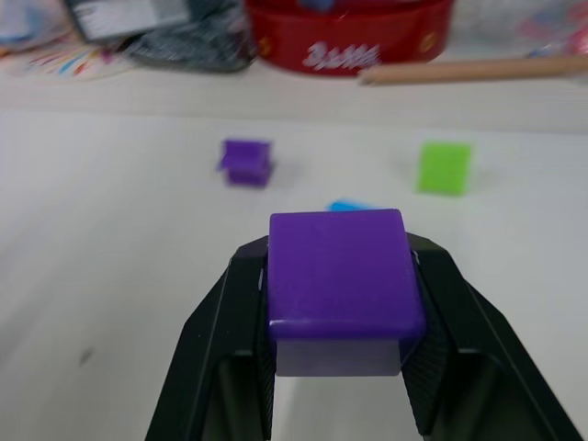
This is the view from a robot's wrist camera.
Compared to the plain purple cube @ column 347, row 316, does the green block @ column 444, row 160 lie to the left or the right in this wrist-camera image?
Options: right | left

right

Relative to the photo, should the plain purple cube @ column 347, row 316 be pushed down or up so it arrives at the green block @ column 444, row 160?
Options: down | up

up

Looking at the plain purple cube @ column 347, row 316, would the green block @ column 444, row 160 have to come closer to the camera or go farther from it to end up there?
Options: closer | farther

closer

